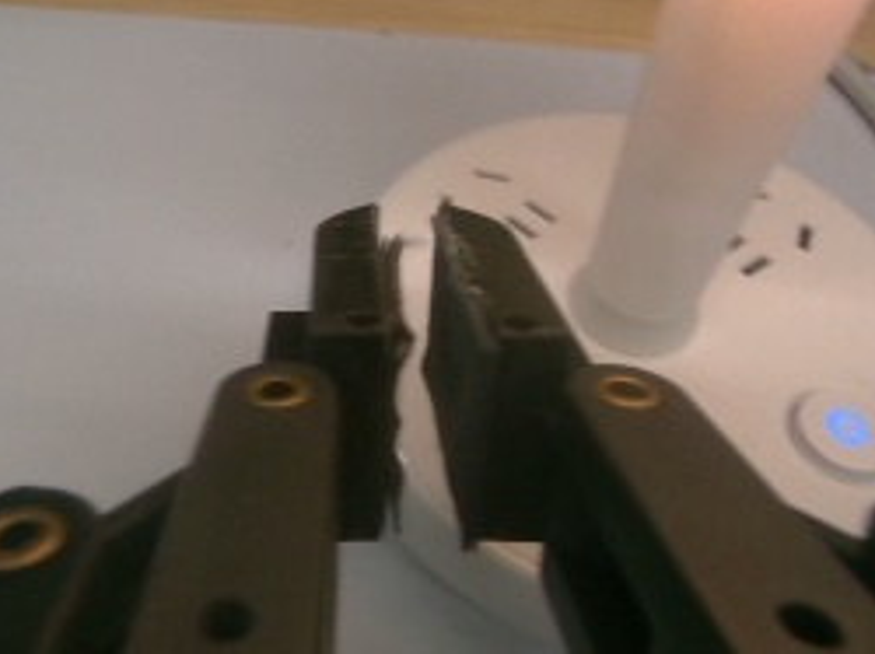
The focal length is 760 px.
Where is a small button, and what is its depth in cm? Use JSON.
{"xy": [845, 431], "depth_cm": 12.9}
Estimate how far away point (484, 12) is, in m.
0.30
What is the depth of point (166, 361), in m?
0.18
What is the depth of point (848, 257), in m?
0.15
